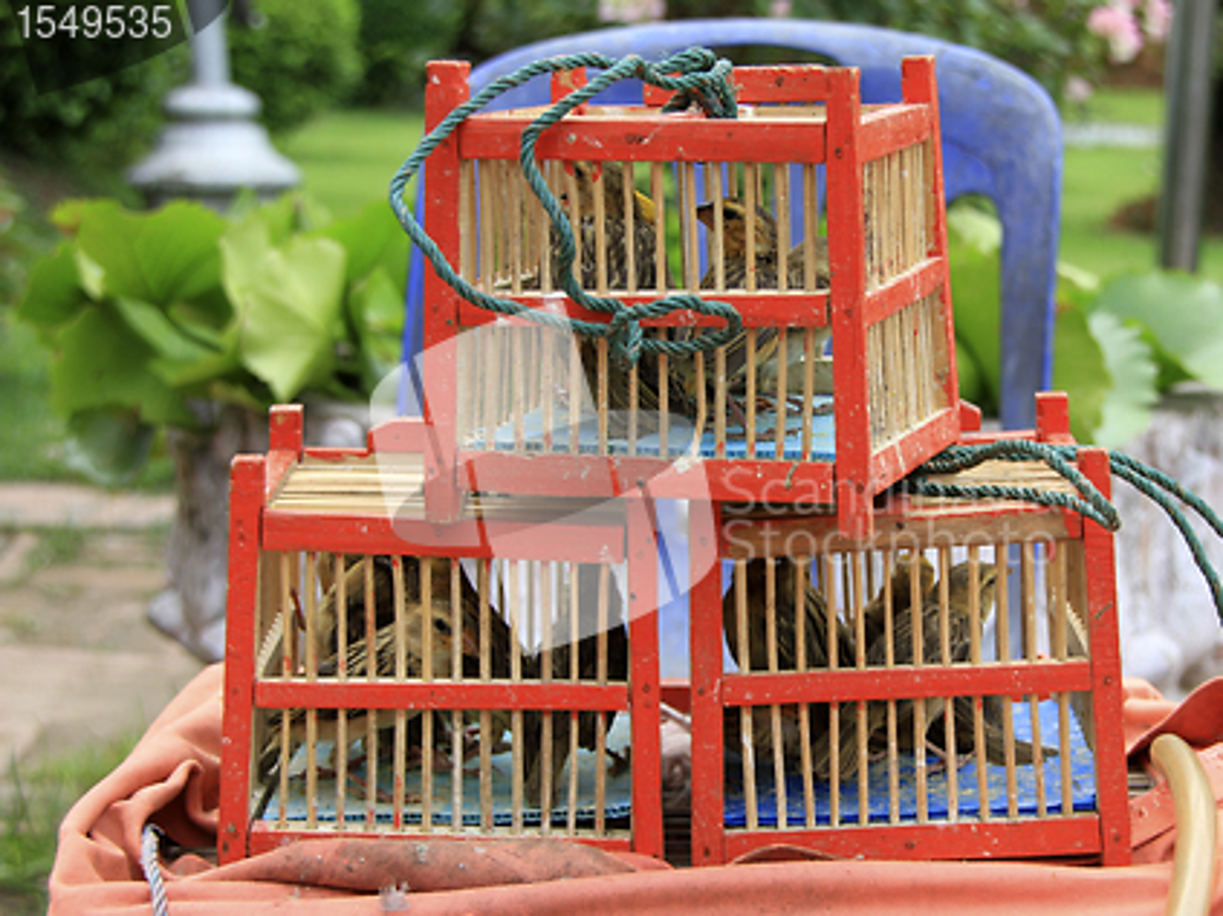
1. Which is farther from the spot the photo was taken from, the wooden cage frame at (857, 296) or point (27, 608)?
point (27, 608)
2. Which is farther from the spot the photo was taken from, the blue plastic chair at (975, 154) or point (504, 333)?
blue plastic chair at (975, 154)
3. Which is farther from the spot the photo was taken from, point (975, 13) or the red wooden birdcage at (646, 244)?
point (975, 13)
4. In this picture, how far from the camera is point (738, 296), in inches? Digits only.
41.4
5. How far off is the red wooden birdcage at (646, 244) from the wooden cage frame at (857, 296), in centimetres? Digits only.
11.4
